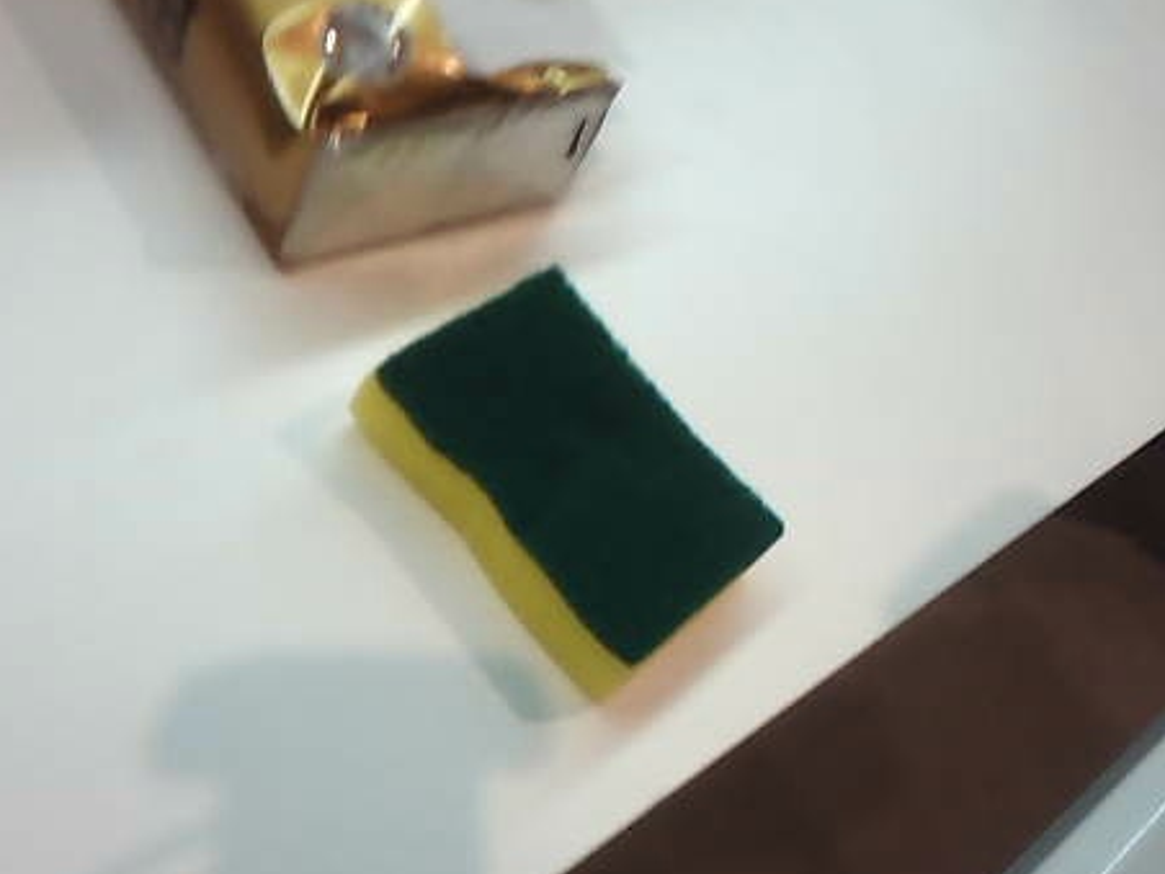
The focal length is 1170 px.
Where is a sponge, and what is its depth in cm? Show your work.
Pixel: (596, 509)
Opposite edges: (439, 331), (689, 616)
Size in the image = sqrt((689 - 439)^2 + (616 - 331)^2) = 379 px
Real size ≈ 9.9 cm
Depth = focal length * real size / size in the image = 1170 * 9.9 / 379 = 30.6 cm
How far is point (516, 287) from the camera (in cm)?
32.5
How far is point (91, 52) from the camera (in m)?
0.328
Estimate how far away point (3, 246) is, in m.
0.294
